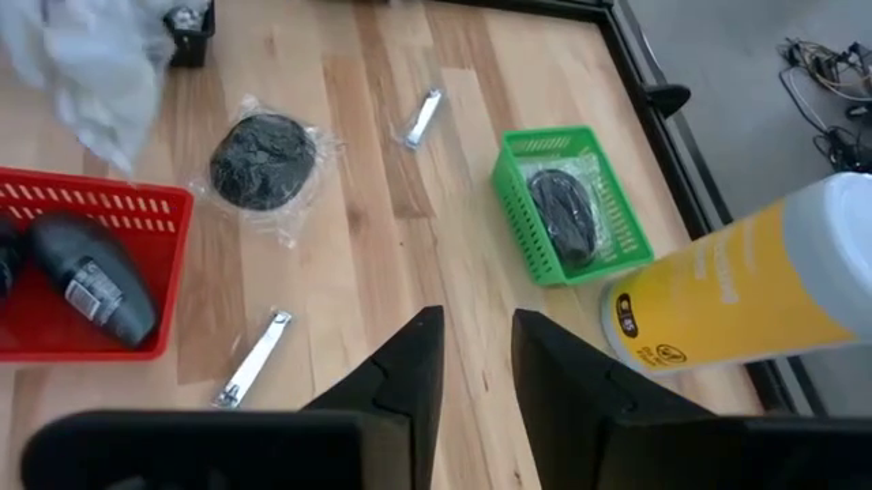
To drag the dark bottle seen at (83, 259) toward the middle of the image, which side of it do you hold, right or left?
right
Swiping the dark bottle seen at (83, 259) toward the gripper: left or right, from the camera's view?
right
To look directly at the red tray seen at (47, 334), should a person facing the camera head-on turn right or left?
right
